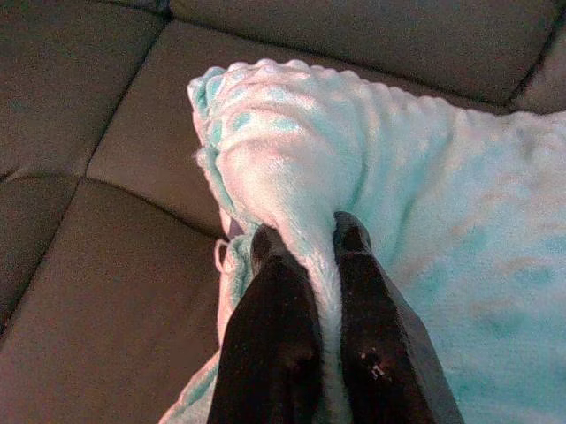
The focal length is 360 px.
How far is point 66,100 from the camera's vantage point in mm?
367

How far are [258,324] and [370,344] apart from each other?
19 millimetres

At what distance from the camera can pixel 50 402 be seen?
232 millimetres

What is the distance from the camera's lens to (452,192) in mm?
128

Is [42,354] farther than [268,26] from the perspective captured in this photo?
No

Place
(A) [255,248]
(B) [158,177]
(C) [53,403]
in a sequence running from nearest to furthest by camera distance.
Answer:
(A) [255,248], (C) [53,403], (B) [158,177]

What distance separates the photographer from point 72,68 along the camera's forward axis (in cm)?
39.2

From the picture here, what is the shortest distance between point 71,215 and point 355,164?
0.916 ft

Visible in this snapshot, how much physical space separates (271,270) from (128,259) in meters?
0.26

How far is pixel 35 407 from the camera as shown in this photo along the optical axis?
23.0 centimetres

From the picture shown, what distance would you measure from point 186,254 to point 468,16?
1.493 ft

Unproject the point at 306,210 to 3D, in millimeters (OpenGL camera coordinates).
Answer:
(4, 1, -79)

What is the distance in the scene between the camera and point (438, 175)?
0.436ft

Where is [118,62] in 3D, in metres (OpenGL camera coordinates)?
(-0.203, 0.181, -0.420)

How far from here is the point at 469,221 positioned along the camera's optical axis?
0.12m

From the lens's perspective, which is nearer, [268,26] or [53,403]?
[53,403]

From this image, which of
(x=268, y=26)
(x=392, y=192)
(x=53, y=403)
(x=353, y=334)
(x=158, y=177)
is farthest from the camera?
(x=268, y=26)

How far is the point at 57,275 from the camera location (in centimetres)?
27.3

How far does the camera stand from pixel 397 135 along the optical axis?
0.14 m

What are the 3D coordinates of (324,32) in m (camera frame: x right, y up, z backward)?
(0.047, 0.237, -0.461)

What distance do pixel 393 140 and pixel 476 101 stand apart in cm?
46.9

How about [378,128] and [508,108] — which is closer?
[378,128]

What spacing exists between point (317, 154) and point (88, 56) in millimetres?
423
